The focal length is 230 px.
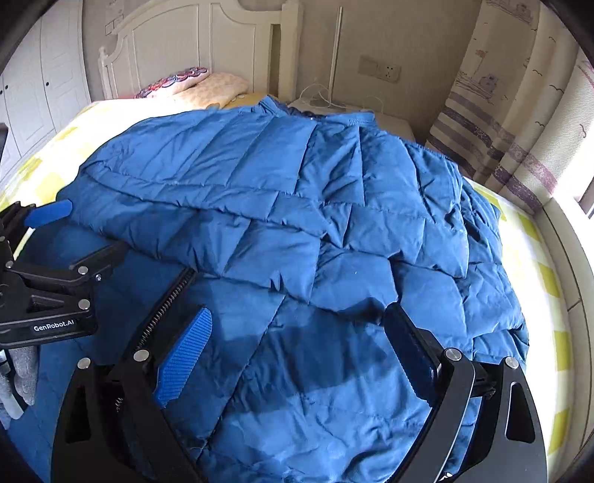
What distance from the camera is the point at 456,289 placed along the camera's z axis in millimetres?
127

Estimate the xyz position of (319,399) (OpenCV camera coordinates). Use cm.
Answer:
(1.1, 7.6, 9.2)

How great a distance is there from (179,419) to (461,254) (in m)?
0.198

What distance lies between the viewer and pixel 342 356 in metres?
0.107

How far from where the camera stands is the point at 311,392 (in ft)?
0.310

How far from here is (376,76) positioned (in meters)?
0.742

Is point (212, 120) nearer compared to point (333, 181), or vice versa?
point (333, 181)

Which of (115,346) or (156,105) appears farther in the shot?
(156,105)

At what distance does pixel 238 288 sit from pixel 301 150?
0.121m

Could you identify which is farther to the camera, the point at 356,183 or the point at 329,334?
the point at 356,183

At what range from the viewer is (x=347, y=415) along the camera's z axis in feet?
0.285

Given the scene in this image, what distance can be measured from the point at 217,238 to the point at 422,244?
0.130 m

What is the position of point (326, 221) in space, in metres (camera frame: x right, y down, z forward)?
(0.018, -0.013, 0.143)

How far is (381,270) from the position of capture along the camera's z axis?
0.132 metres

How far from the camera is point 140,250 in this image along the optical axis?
141 mm

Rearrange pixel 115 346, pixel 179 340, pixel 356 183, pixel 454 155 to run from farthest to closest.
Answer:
pixel 454 155 → pixel 356 183 → pixel 115 346 → pixel 179 340

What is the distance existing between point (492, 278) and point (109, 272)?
0.910 ft

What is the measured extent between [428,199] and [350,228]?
0.227 feet

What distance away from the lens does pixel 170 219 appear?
14.9 cm

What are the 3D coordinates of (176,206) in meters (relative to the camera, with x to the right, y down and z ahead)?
(-0.092, -0.027, 0.158)

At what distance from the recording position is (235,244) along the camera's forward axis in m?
0.135

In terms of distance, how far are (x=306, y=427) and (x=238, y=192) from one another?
5.81 inches

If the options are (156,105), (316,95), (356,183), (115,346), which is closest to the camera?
(115,346)
